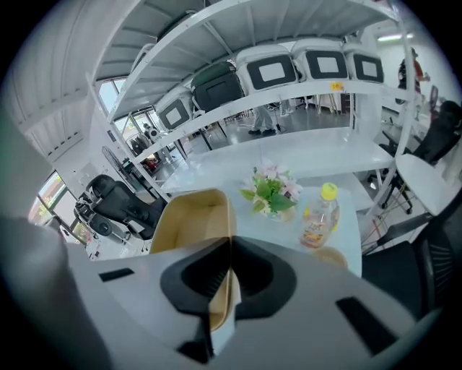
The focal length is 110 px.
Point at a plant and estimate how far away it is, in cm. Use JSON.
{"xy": [271, 189], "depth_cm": 27.4}
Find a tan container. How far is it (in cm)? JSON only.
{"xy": [198, 216], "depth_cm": 15.9}
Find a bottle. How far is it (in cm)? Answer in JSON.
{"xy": [321, 214], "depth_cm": 17.4}
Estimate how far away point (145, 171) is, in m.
0.846
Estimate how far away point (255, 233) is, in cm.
34.8
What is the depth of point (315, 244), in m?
0.209
